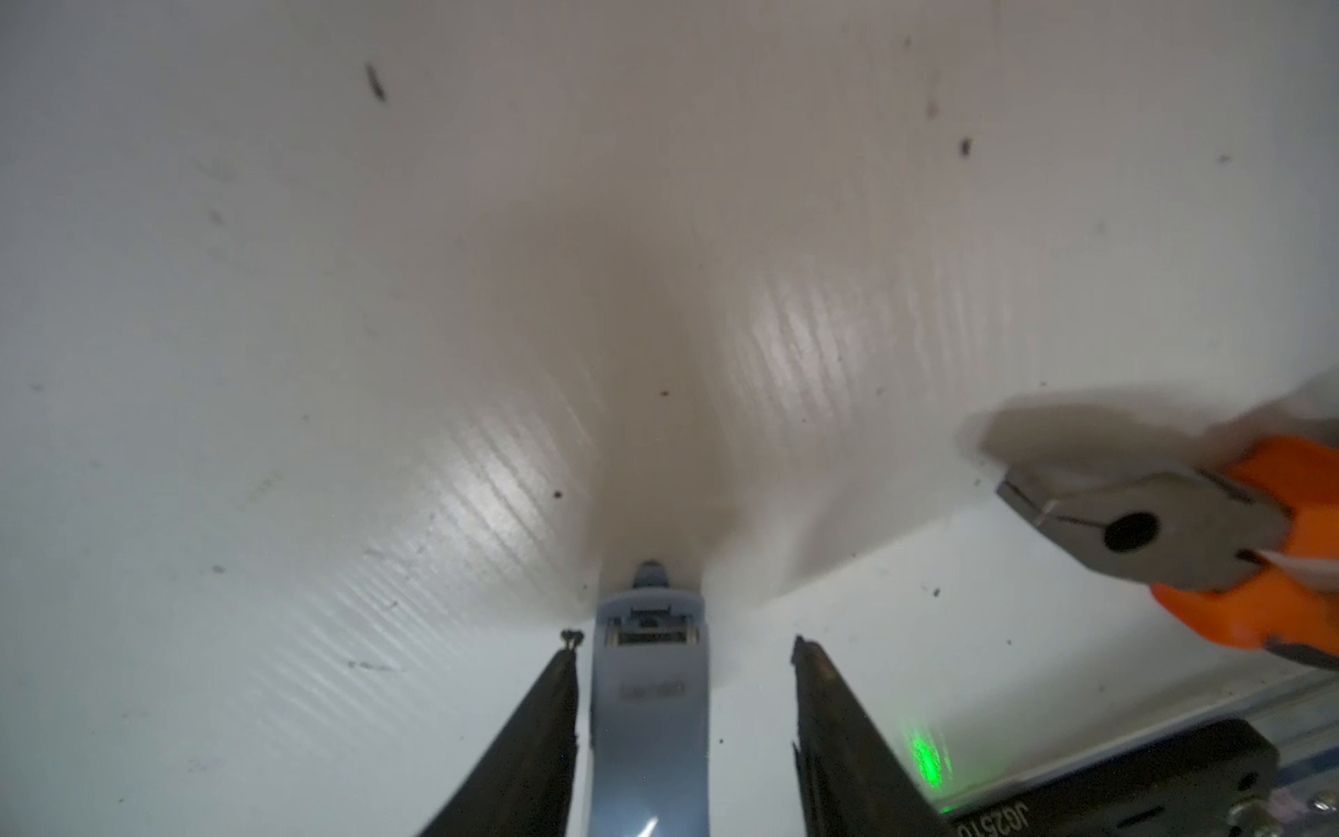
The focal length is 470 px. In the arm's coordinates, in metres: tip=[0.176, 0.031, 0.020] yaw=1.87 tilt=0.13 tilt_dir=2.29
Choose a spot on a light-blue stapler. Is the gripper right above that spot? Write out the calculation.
Light-blue stapler: at (649, 689)
Where the gripper would land: (683, 676)
Offset right in the picture ≈ -0.008 m
Offset up in the picture ≈ 0.006 m (as if seen from straight overhead; perspective puts the point's pixel below the landing spot)
Picture right, in the arm's axes = (cos(yaw), sin(yaw)) = (cos(1.87), sin(1.87)) = (-0.295, 0.956)
Picture up, in the arm's axes = (-sin(yaw), cos(yaw)) = (-0.956, -0.295)
Move = offset right × picture right + offset up × picture up = -0.008 × (-0.295, 0.956) + 0.006 × (-0.956, -0.295) = (-0.003, -0.009) m
Goal = tip + move = (0.176, 0.031) + (-0.003, -0.009) = (0.173, 0.022) m
Distance to move = √((-0.003)² + (-0.009)²) = 0.009 m
Lined up (within 0.02 m)? 0.009 < 0.02, so yes
